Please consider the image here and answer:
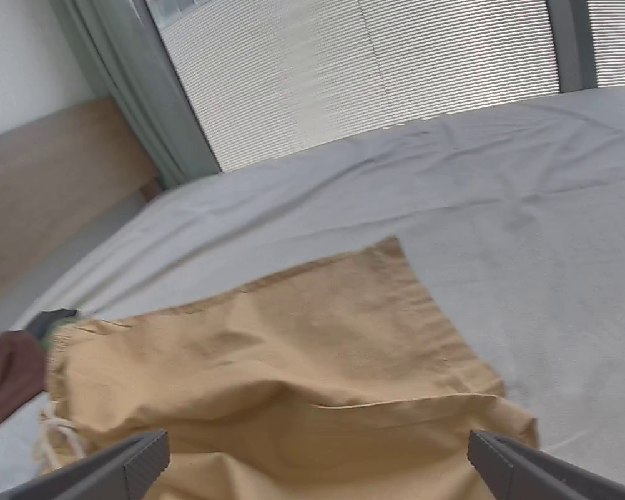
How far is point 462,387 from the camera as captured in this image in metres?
0.179

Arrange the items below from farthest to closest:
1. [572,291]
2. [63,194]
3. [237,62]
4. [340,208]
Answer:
1. [237,62]
2. [63,194]
3. [340,208]
4. [572,291]

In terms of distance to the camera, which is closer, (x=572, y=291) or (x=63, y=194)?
(x=572, y=291)

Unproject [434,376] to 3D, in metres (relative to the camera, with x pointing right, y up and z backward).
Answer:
(0.083, -0.085, -0.201)

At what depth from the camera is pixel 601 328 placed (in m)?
0.180

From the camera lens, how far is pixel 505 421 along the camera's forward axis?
144mm

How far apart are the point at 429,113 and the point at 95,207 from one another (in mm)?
1156

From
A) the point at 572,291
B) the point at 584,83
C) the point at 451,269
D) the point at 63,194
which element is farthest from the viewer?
the point at 63,194

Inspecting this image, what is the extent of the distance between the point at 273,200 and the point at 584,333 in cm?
56.4

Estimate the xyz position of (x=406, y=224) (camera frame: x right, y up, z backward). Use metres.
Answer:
(0.119, 0.033, -0.400)

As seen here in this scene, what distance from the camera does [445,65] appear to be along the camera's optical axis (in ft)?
2.939

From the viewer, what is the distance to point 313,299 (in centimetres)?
32.6

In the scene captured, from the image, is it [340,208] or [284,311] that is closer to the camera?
[284,311]

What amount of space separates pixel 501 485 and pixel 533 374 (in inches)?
5.88

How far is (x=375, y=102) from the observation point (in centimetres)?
100.6

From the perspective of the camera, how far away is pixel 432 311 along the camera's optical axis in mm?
259

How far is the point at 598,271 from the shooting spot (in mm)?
222

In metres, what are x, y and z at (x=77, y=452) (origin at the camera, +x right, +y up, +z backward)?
(-0.219, -0.183, -0.224)

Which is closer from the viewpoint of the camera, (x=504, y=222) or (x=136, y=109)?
(x=504, y=222)

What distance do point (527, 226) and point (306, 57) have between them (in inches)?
36.39

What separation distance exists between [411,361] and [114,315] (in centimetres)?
47.3

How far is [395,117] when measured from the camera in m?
1.016

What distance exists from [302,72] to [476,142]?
2.155 ft
